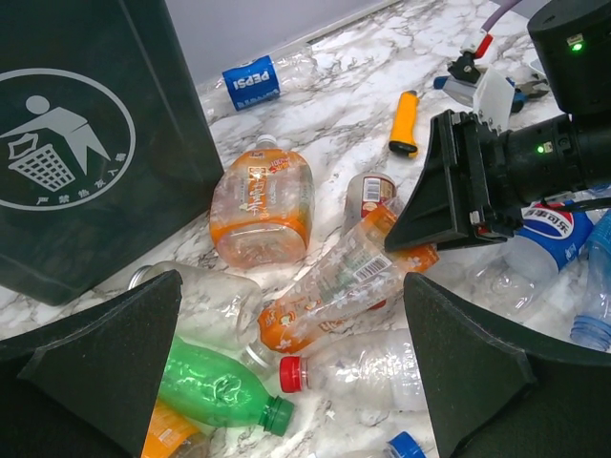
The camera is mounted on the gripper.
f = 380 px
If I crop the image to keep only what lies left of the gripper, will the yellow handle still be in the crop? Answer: no
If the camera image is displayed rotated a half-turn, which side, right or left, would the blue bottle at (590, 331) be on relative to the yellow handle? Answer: left
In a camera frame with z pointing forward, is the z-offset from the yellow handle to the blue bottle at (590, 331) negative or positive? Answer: negative
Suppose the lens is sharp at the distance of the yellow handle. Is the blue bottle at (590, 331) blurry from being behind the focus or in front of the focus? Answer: in front of the focus
